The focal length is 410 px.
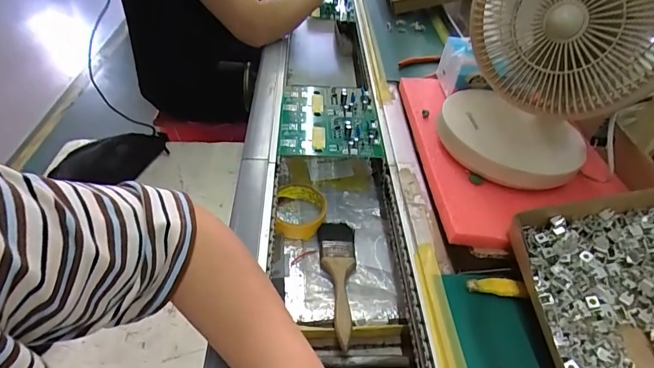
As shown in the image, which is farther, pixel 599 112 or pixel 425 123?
pixel 425 123

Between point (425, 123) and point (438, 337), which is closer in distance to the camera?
point (438, 337)

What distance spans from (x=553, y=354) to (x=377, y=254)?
24.8cm

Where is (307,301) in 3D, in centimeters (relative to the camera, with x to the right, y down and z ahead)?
(-2.5, 14.8, 51.2)

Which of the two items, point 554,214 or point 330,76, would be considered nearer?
point 554,214

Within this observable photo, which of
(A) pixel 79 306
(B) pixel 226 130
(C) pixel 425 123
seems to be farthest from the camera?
(B) pixel 226 130

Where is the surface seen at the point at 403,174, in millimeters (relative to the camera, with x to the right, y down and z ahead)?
(107, -13, 563)

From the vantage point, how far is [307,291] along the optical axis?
524 millimetres

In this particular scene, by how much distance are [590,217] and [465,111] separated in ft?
0.670

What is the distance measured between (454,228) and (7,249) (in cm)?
38.4

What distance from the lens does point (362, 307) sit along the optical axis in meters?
0.509

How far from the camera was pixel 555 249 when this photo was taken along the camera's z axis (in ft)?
1.401

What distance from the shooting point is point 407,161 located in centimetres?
57.8

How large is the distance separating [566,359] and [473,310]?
3.49 inches

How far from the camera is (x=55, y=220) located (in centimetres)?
25.2

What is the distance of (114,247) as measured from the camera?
0.286 meters

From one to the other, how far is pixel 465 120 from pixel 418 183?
0.105 meters

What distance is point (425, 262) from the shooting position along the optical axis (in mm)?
456

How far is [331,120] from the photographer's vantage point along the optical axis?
66.0 cm

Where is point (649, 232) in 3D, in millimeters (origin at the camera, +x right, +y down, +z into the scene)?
(337, 51, 424)

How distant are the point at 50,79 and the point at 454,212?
2444 millimetres

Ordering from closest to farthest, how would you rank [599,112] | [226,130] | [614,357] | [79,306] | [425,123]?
[79,306] < [614,357] < [599,112] < [425,123] < [226,130]

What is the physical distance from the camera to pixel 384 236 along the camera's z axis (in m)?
0.592
